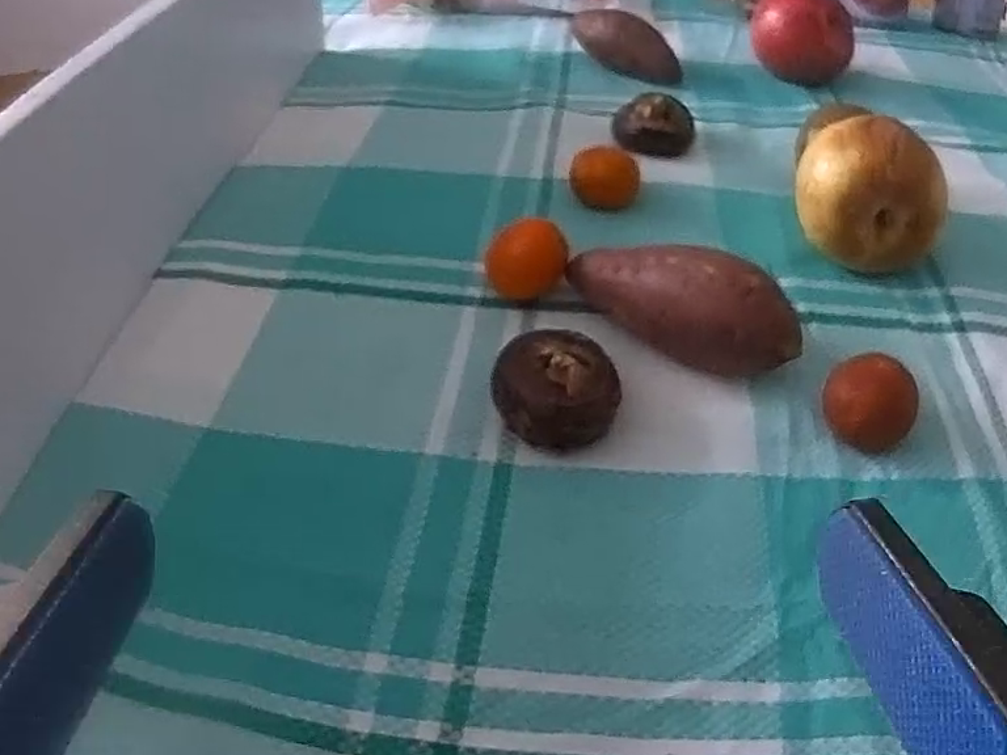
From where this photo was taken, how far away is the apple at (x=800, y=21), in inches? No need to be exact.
That's 18 inches.

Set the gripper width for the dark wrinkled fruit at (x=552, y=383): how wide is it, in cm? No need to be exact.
Just about 4 centimetres.

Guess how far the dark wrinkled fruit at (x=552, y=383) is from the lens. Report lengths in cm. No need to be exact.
Maybe 25 centimetres.

